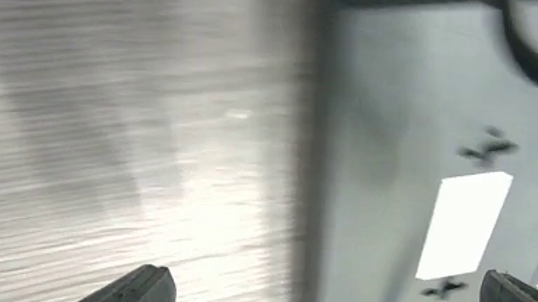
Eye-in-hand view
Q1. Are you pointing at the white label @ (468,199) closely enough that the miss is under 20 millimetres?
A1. No.

